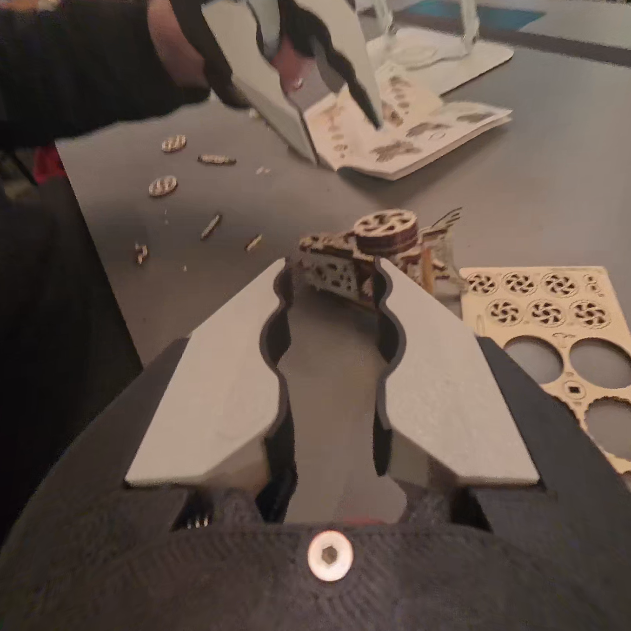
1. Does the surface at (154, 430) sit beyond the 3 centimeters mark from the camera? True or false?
true
